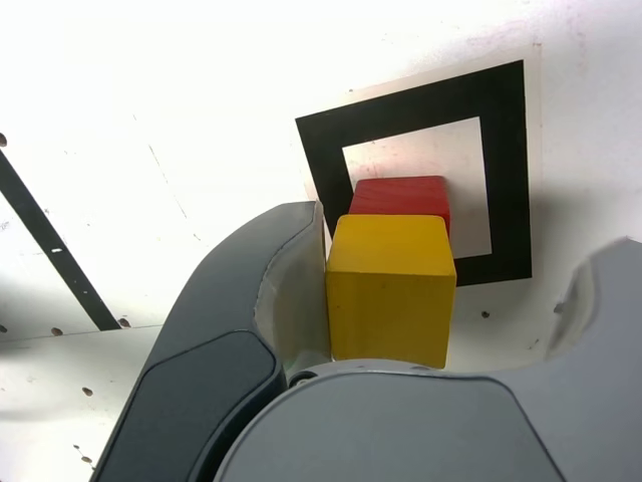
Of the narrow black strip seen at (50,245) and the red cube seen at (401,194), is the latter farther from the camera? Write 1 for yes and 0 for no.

0

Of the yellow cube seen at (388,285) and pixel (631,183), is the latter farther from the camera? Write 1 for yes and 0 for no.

1

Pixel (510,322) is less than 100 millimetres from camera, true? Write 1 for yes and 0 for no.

0

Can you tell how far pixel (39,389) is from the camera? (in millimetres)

Roughly 339 millimetres from the viewpoint.

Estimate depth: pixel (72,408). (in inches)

13.6 inches or so.

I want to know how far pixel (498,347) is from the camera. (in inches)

I'd estimate 9.0 inches.

